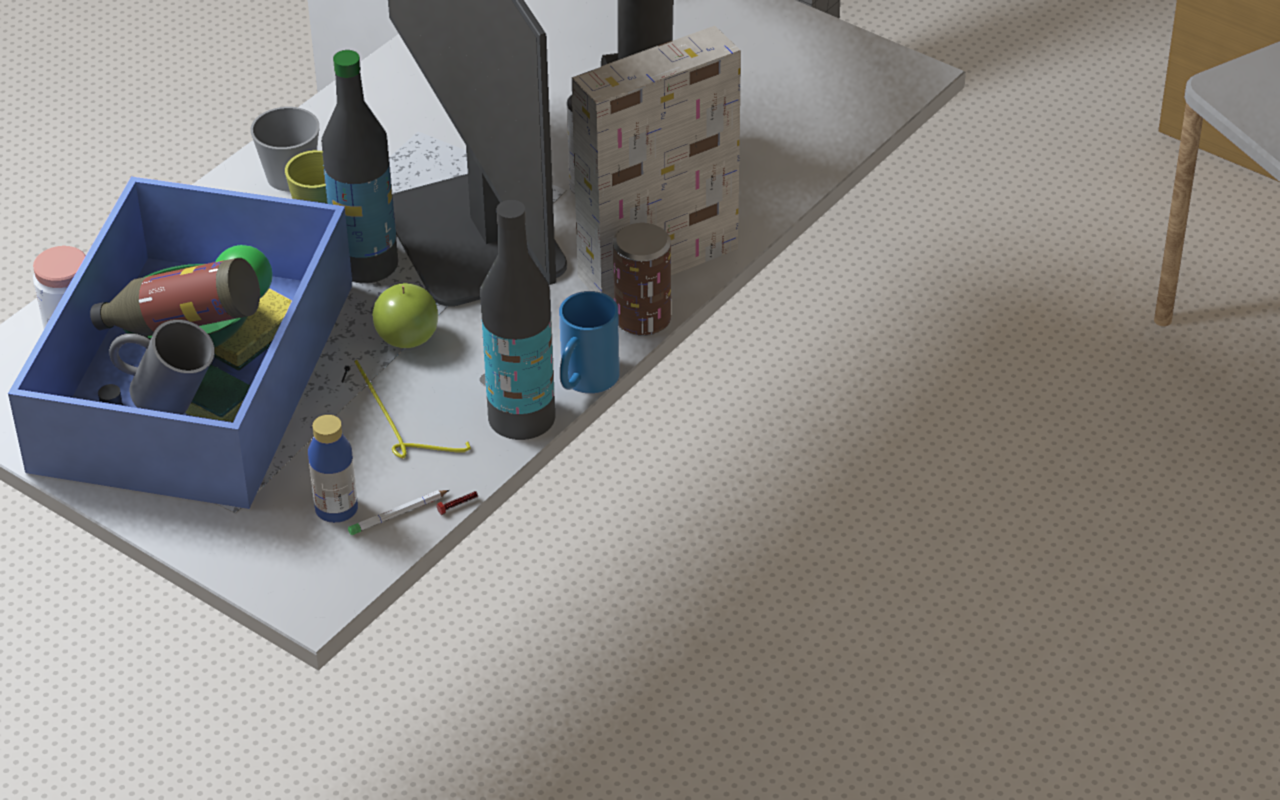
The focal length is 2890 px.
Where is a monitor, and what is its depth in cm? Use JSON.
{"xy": [498, 132], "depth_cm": 321.5}
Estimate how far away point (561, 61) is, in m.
3.734
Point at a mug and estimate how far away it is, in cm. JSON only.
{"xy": [167, 366], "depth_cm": 311.5}
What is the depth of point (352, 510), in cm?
313.0
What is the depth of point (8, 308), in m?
4.609
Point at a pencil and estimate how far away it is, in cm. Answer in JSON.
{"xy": [396, 511], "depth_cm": 312.8}
